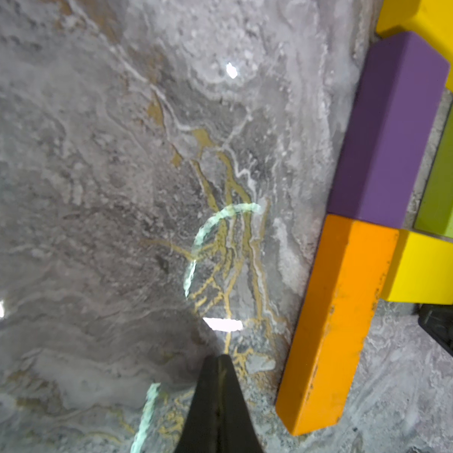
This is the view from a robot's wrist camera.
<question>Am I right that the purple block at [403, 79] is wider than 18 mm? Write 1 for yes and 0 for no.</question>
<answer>1</answer>
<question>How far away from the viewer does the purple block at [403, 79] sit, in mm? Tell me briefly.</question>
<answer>Maybe 86 mm.</answer>
